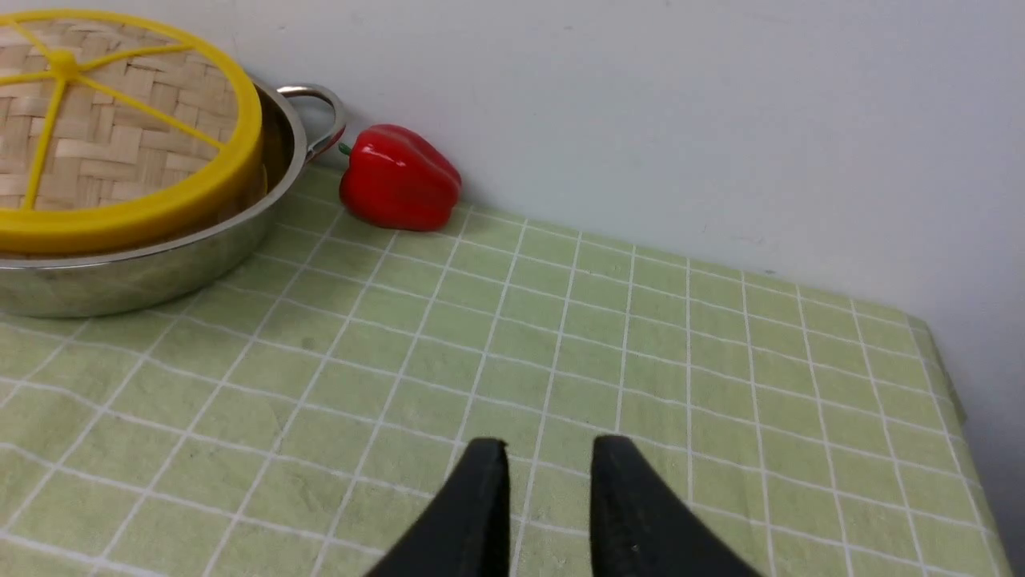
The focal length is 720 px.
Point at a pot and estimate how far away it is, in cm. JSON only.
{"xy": [112, 283], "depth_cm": 41.6}
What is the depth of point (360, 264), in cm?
54.3
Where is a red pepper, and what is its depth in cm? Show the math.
Pixel: (400, 185)
Edges: (342, 177), (460, 177)
Apparent size = 460 − 342 = 118 px
Real size ≈ 9.0 cm
Distance = focal length × real size / apparent size = 720 × 9.0 / 118 = 54.9 cm
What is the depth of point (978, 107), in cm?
51.1
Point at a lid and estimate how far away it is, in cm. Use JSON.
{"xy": [130, 102], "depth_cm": 45.7}
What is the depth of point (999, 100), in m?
0.50
